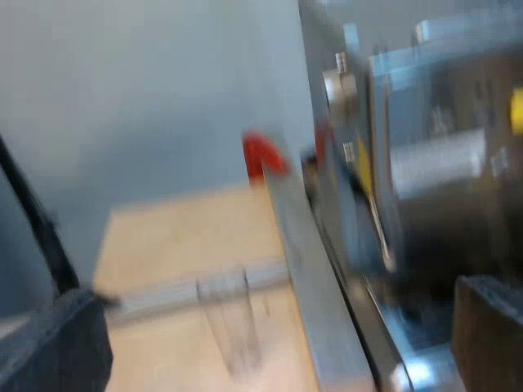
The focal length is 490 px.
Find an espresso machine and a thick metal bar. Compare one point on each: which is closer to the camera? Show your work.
Espresso machine: pixel (414, 187), depth ≈ 36.1 cm
Thick metal bar: pixel (335, 346), depth ≈ 48.8 cm
Comparison: 36.1 < 48.8
Closer to the camera: espresso machine
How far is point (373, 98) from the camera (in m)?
0.326
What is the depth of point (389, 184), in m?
0.358
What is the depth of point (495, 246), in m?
0.533
